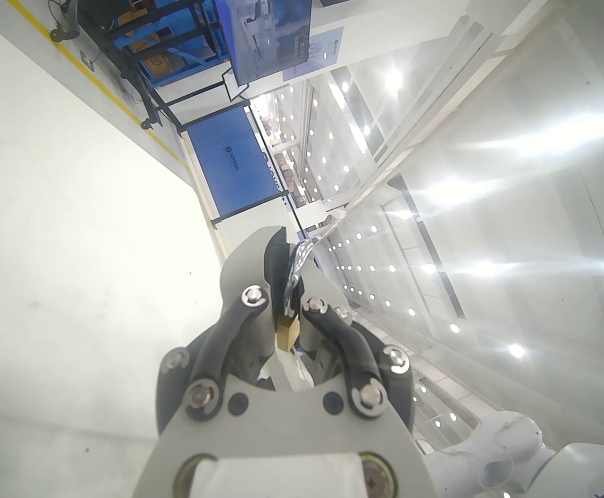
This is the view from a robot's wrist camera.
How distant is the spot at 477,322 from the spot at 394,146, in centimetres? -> 378.6 cm
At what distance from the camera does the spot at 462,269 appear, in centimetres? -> 424.9 cm
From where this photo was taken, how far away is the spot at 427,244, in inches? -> 188.8 in
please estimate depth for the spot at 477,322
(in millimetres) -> 4234 mm
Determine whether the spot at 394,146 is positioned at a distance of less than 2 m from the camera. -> no
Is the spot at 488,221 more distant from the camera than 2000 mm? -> yes
